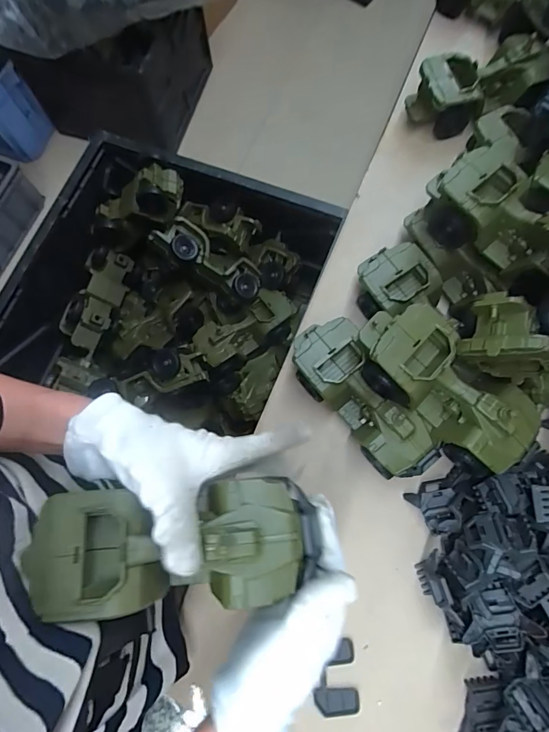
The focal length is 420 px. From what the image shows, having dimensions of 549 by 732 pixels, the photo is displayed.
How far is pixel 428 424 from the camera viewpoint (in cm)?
43.2

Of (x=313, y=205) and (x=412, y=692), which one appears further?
(x=313, y=205)

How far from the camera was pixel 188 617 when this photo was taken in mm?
455

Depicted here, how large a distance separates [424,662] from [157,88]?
1431mm

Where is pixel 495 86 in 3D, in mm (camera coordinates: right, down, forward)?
(294, -372, 557)

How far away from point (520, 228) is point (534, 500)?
266 mm

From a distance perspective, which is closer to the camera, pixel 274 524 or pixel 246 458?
pixel 274 524

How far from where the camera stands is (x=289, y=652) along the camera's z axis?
0.871 ft

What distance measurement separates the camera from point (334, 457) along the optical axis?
50.6 cm

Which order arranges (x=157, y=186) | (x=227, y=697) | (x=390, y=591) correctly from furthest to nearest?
(x=157, y=186) → (x=390, y=591) → (x=227, y=697)

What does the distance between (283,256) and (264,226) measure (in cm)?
5.9

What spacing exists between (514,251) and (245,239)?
0.391 metres

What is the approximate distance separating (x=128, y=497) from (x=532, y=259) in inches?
16.40

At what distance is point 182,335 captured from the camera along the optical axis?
749 mm

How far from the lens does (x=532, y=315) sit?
0.374 metres

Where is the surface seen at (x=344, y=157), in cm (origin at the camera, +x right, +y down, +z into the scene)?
(29.8, -88.8, 177.7)

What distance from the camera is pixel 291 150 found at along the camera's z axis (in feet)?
5.708

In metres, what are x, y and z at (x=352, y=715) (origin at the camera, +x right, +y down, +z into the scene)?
(0.079, 0.353, 0.425)

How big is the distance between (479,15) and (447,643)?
0.844m

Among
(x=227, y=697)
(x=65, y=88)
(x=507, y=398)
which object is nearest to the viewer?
(x=227, y=697)

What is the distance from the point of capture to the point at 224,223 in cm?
66.1

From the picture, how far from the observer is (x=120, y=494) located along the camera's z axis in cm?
28.6
